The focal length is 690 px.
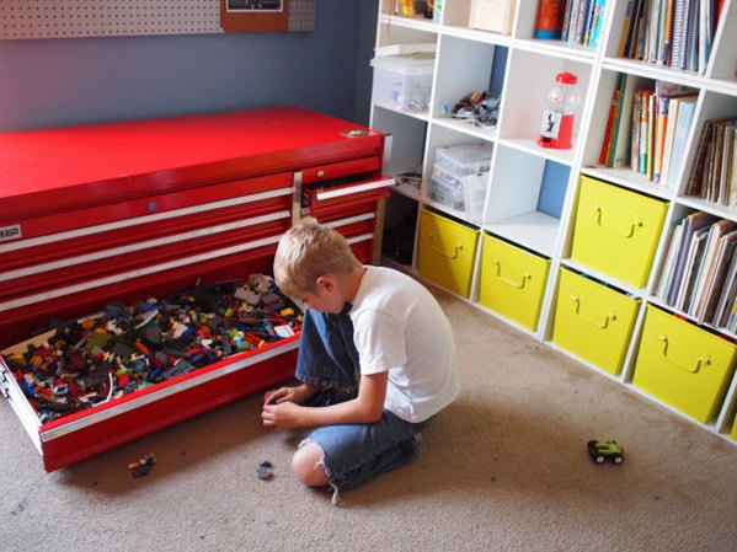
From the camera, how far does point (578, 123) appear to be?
8.21 ft

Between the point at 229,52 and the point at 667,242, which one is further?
the point at 229,52

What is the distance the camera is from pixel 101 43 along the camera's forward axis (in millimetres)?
2300

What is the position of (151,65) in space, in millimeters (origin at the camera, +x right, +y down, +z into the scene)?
(-770, -748, 2439)

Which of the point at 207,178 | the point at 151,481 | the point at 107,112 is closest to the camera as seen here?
the point at 151,481

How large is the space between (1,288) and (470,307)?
1598 mm

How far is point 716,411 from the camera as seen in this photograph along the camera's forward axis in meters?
2.07

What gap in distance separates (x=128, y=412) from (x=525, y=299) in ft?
4.61

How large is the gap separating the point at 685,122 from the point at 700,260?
395 mm

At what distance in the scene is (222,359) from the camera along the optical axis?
1.96 metres

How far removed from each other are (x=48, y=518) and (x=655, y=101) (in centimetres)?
197

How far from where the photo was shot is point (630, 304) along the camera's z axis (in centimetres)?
214

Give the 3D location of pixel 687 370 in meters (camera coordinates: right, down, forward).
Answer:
(0.95, 0.28, 2.04)

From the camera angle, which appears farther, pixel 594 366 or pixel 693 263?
pixel 594 366

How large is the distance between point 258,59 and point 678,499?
2108 mm

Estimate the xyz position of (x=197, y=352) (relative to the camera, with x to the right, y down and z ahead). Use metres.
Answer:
(-0.49, 0.22, 1.98)

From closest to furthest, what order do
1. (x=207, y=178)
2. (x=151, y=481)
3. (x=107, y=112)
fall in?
(x=151, y=481)
(x=207, y=178)
(x=107, y=112)

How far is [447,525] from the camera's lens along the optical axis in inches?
64.4

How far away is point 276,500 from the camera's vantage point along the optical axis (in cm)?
167

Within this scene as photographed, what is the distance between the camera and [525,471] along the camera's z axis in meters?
1.83

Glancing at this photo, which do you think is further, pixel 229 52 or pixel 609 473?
pixel 229 52

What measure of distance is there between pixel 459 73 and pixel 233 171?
3.36ft

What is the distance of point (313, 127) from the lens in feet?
8.14
